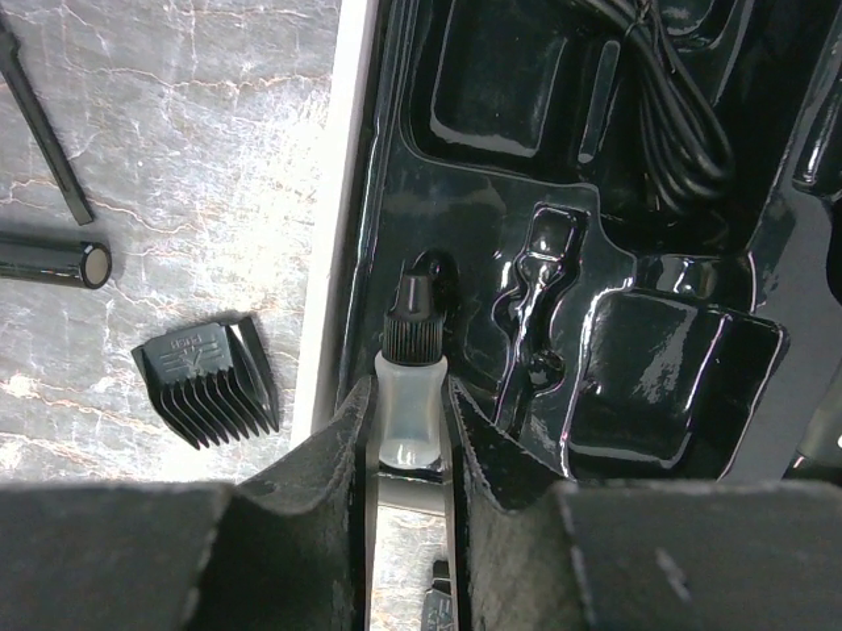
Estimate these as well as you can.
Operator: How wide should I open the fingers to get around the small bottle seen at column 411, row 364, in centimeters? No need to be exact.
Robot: 2 centimeters
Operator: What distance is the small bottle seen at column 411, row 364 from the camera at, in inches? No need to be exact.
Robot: 5 inches
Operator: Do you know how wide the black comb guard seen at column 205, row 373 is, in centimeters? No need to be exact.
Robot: 5 centimeters
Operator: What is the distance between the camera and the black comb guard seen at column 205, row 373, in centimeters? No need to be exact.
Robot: 20 centimeters
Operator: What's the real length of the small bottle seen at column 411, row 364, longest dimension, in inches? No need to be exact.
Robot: 2 inches
